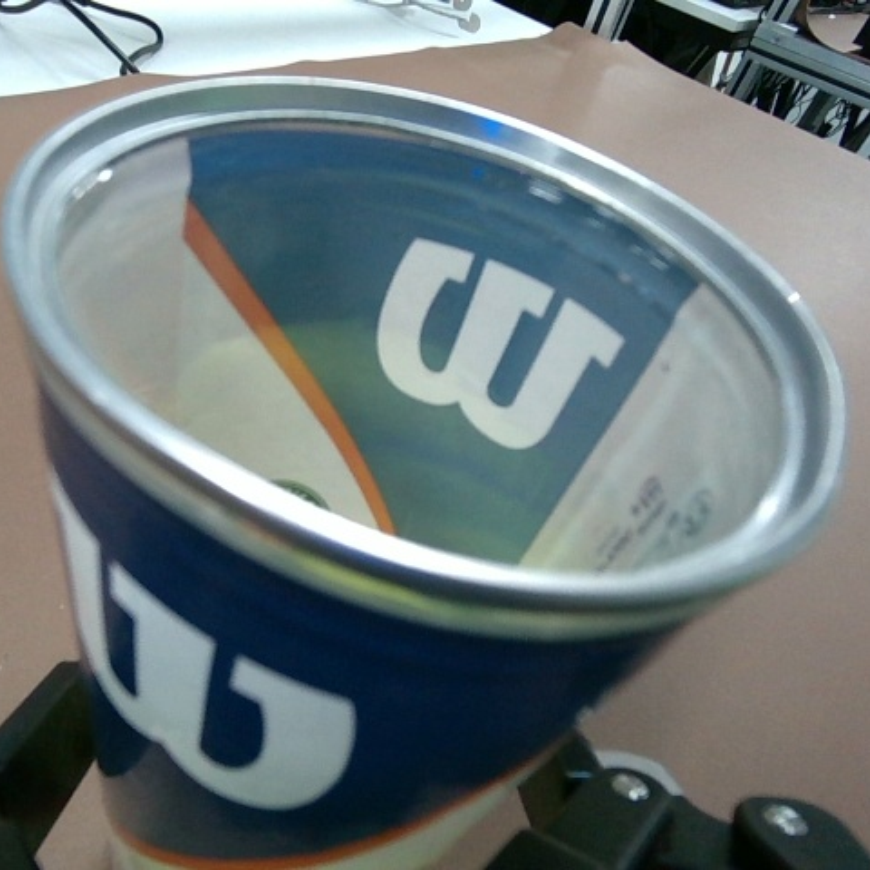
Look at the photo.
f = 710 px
What's the straight-line gap from fingertip to the can? I need it in cm. Reply in plain English.
Answer:
7.5 centimetres away.
